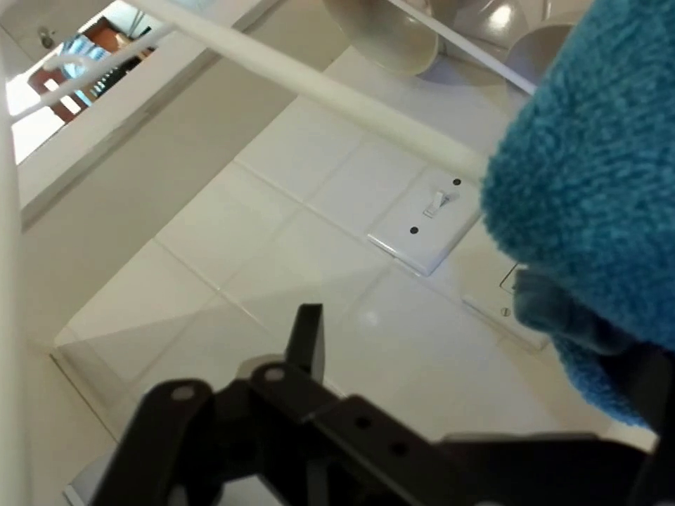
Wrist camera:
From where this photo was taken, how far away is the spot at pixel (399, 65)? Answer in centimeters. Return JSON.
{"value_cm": 50.5}
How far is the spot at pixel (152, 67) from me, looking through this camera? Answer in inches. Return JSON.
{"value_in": 26.2}
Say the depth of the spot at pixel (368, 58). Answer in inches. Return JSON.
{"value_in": 21.2}
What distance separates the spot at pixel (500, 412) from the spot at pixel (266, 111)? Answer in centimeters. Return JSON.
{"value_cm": 40.4}
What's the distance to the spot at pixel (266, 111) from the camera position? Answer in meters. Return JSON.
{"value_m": 0.584}
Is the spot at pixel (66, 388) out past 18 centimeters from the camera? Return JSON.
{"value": true}
